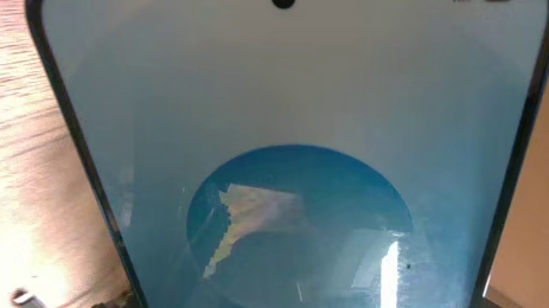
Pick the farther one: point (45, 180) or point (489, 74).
point (45, 180)

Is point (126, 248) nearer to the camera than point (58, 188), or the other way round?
point (126, 248)

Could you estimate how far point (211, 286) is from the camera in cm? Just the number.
8.6

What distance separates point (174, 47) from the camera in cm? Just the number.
6.5

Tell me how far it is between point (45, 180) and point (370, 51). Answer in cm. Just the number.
25.8

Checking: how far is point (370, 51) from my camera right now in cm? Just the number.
6.0

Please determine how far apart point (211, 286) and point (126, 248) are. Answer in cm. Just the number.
2.0

